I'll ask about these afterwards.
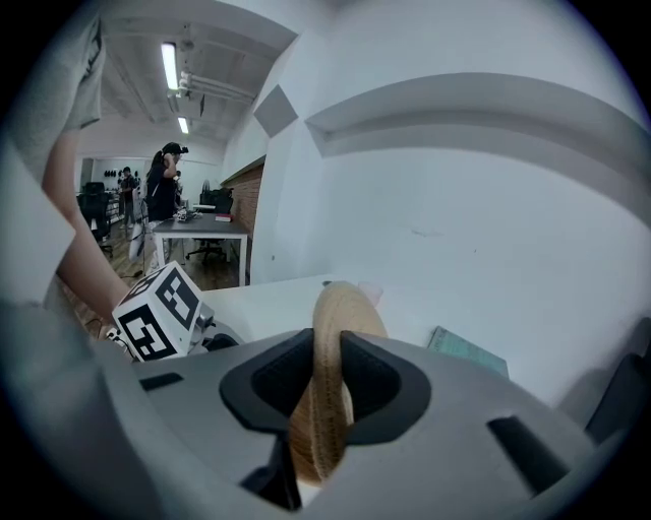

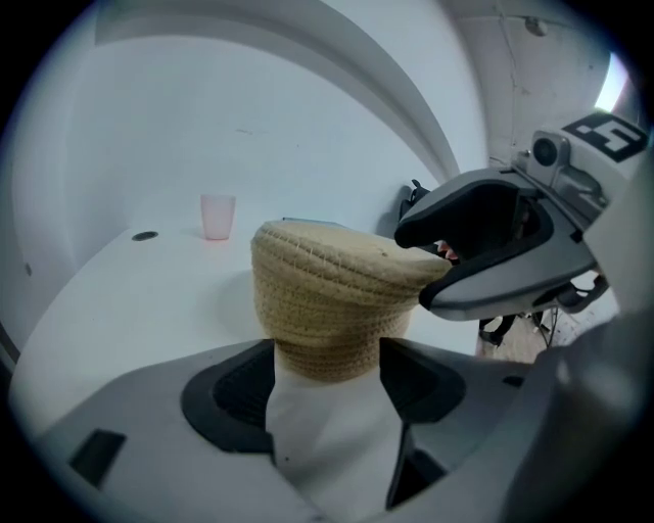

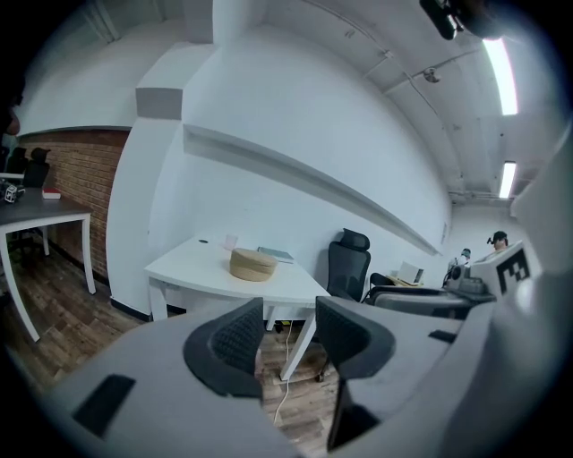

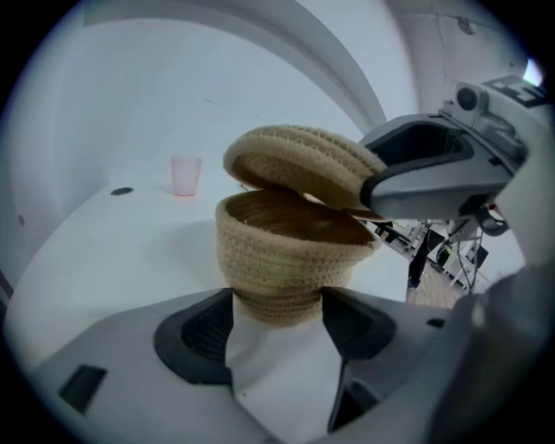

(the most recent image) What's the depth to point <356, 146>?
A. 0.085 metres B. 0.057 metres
B
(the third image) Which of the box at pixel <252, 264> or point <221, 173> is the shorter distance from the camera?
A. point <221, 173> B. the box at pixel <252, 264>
B
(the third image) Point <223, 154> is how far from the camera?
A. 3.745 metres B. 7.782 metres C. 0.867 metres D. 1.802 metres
C
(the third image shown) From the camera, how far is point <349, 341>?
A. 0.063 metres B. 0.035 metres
A
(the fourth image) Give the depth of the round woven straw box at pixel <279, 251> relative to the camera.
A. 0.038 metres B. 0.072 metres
B
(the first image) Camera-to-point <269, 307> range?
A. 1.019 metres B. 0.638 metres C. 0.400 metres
C
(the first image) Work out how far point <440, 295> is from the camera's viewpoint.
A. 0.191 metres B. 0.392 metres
B
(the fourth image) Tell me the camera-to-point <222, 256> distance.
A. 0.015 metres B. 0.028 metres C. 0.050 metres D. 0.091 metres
D
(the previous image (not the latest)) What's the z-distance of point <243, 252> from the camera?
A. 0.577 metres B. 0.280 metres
A
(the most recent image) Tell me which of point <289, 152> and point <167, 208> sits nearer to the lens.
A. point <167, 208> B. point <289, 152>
B
